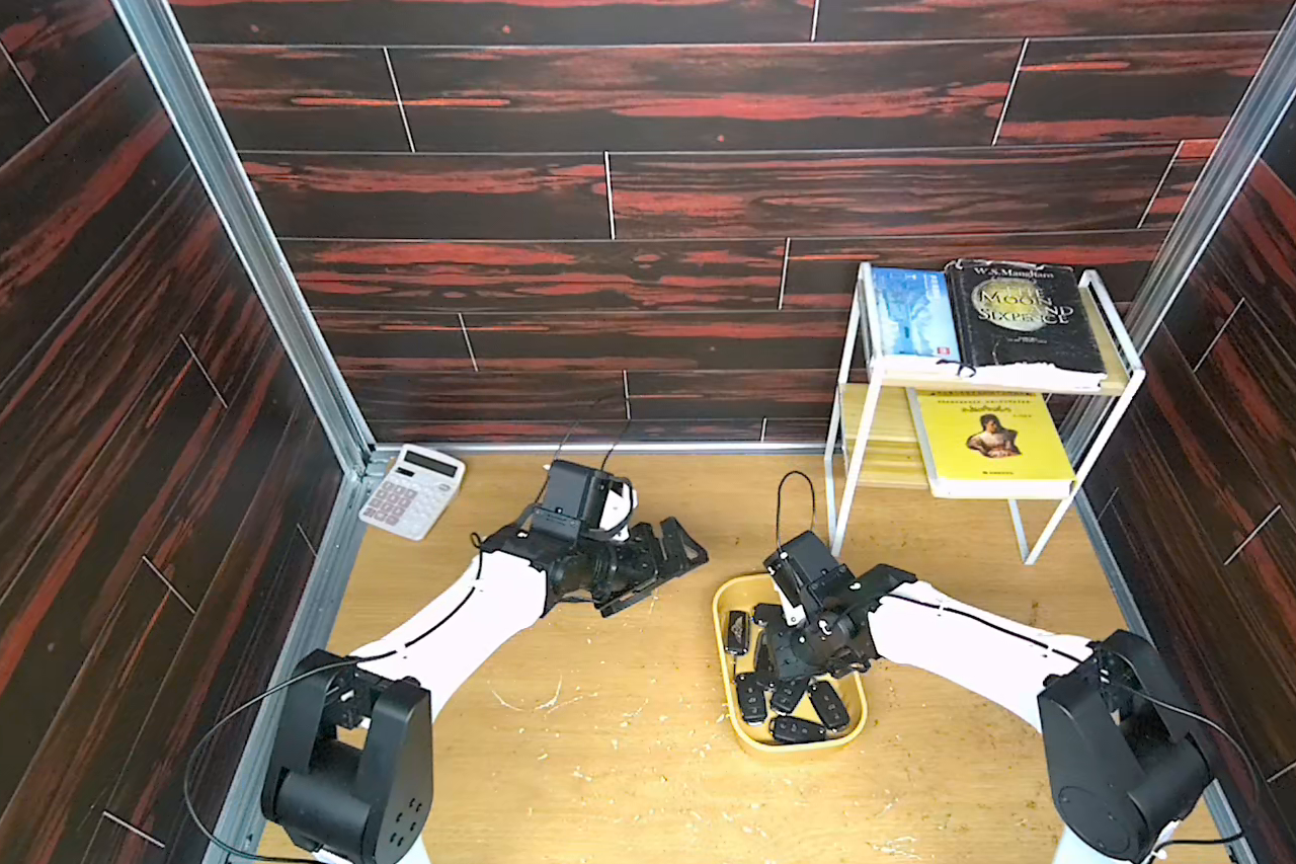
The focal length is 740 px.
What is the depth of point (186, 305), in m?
0.845
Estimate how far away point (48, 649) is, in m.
0.656
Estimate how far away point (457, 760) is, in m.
0.908
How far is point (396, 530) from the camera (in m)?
1.124
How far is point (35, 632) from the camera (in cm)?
63.8
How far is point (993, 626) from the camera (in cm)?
57.3
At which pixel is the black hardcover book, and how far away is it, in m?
(1003, 312), 0.890 m
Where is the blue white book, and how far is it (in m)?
(913, 319), 0.891 m
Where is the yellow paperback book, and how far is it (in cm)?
(974, 443), 97.2 cm
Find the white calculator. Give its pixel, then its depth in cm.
(418, 491), 115.1 cm
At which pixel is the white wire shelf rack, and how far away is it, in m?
(996, 385), 0.839 m
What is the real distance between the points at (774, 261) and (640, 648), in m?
0.547
